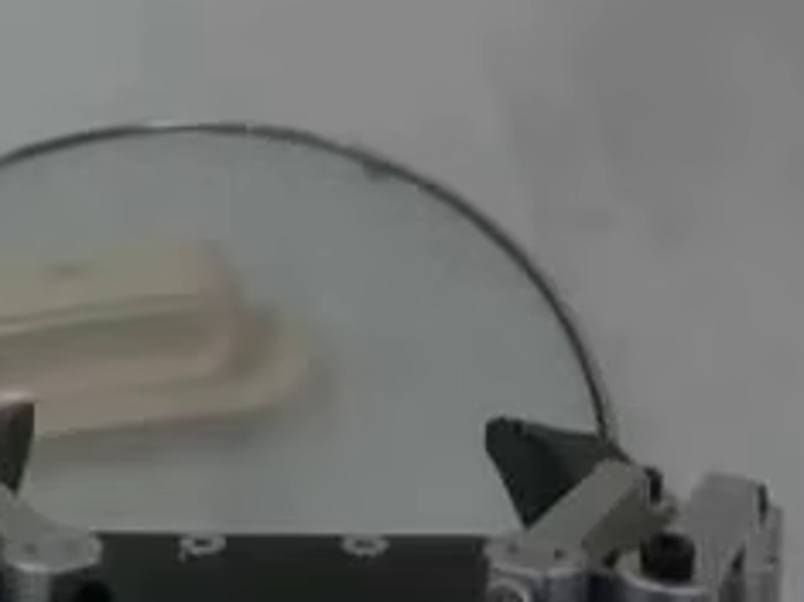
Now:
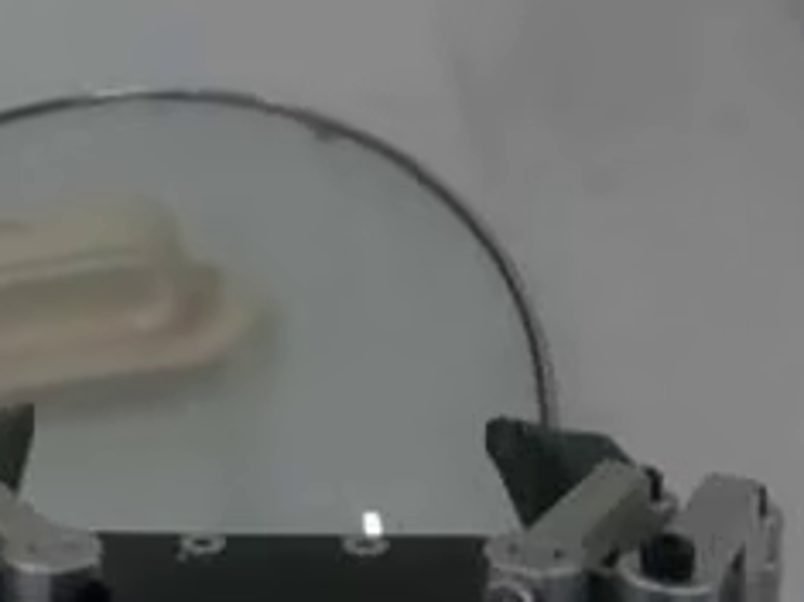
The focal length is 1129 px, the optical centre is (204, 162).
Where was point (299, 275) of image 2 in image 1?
[353, 318]
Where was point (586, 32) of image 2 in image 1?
[643, 73]
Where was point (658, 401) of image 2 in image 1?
[724, 461]
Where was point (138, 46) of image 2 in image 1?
[186, 75]
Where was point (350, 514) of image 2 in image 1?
hidden
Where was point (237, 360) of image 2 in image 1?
[291, 405]
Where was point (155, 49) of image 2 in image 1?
[203, 79]
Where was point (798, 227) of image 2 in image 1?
out of view
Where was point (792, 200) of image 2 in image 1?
out of view
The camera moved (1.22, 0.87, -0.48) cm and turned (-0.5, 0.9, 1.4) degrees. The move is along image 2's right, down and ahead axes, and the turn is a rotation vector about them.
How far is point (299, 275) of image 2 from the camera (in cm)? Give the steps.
Same point in image 1: (353, 318)
Lens distortion: small
Without the rotation = (353, 318) rotated by (0.5, -0.9, -1.4) degrees = (338, 304)
Shift in x = 338 − 299 = 39 px
Pixels from centre = 338 − 204 = 134 px
Depth = (focal length × move right − pixels from centre × move ahead) ÷ shift = (1129 × 1.22 − 134 × (-0.48)) ÷ 39 = (1377.38 − (-64.32)) ÷ 39 = 1441.7 ÷ 39 = 37.0 cm
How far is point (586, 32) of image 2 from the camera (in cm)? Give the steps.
Same point in image 1: (643, 73)
Lens distortion: small
Without the rotation = (643, 73) rotated by (0.5, -0.9, -1.4) degrees = (621, 53)
Shift in x = 621 − 586 = 35 px
Pixels from centre = 621 − 204 = 417 px
Depth = (focal length × move right − pixels from centre × move ahead) ÷ shift = (1129 × 1.22 − 417 × (-0.48)) ÷ 35 = (1377.38 − (-200.16)) ÷ 35 = 1577.54 ÷ 35 = 45.1 cm
